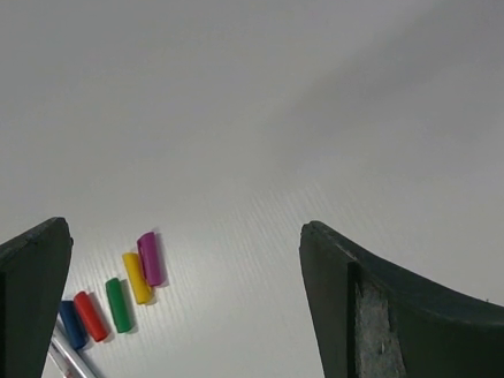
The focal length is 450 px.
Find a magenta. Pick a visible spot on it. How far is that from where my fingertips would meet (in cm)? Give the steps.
Where the fingertips would meet: pixel (192, 224), depth ≈ 14.9 cm
Magenta: pixel (150, 257), depth ≈ 35.5 cm
Forward = object depth − fingertip depth = 35.5 − 14.9 = 20.6 cm
Right of the fingertips ≈ -3.8 cm
Down from the fingertips ≈ 4.9 cm
Distance = √(forward² + right² + down²) = √(20.6² + (-3.8)² + 4.9²) = 21.5 cm
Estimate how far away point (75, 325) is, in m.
0.366
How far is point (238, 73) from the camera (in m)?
0.383
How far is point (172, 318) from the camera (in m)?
0.343
